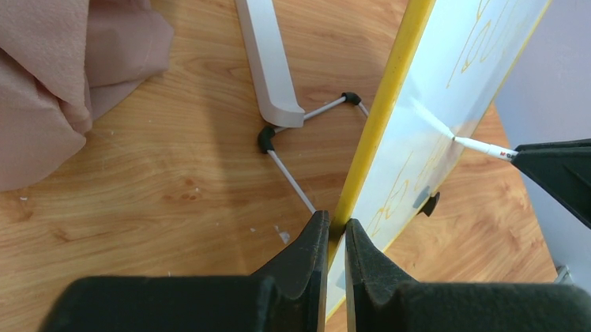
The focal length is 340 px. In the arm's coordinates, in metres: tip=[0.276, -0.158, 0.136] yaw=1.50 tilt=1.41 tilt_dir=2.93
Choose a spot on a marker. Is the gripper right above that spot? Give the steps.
Marker: at (506, 153)
Going straight down, the gripper lands at: (219, 270)
Error right in the image ≈ 0.166 m
Error up in the image ≈ 0.099 m
Image right, in the arm's axes = (cos(yaw), sin(yaw)) = (cos(1.50), sin(1.50)) = (0.071, 0.997)
Image up, in the arm's axes = (-sin(yaw), cos(yaw)) = (-0.997, 0.071)
Move = error right * image right + error up * image up = 0.166 * (0.071, 0.997) + 0.099 * (-0.997, 0.071) = (-0.087, 0.173) m
Target = tip + move = (0.276, -0.158) + (-0.087, 0.173) = (0.189, 0.015) m
Length of the move = sqrt((-0.087)^2 + 0.173^2) = 0.194 m
Lined up (within 0.02 m)? 0.194 >= 0.02, so no
